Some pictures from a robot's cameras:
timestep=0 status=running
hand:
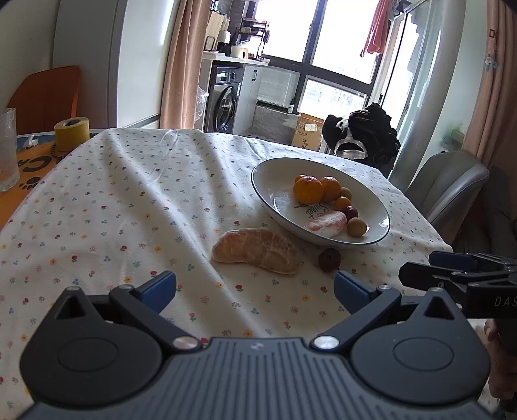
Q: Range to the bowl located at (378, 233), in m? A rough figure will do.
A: 0.29 metres from the camera.
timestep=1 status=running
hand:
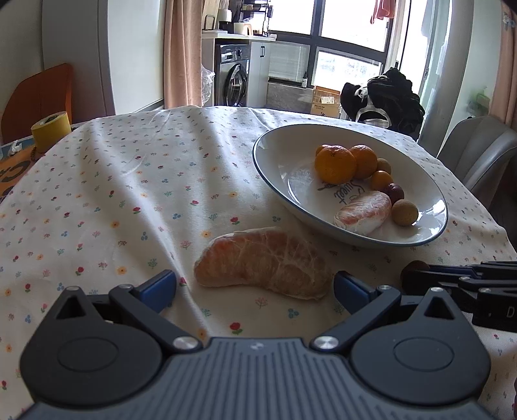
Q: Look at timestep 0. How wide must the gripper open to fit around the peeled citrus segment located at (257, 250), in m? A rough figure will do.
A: My estimate is 0.04 metres.
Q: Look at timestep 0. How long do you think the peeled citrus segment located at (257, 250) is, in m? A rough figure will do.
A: 0.09 metres or so.
